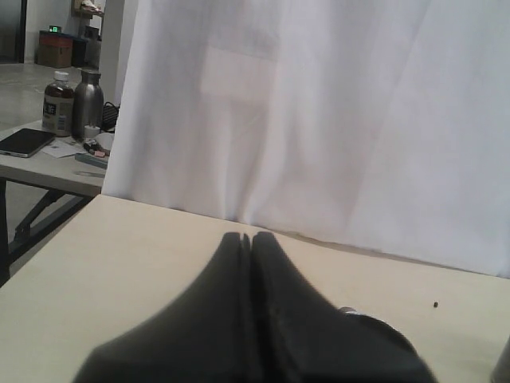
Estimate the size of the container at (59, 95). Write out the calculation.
Actual size ≈ 16.2 cm
Edge pixels: (56, 134), (61, 72)
Size in the image = √((61 - 56)² + (134 - 72)²) = 62 px
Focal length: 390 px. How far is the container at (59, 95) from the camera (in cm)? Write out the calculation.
Depth = focal length · actual size / size in the image = 390 · 16.2 / 62 = 101.9 cm
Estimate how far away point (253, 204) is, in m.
0.714
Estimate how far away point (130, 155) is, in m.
0.704
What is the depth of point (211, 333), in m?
0.062
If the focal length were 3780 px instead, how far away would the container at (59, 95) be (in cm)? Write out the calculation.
Depth = focal length · actual size / size in the image = 3780 · 16.2 / 62 = 987.7 cm
